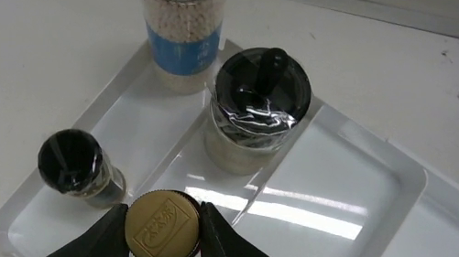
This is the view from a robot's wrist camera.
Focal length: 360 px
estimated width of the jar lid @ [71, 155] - 4 centimetres
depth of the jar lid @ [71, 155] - 22 centimetres
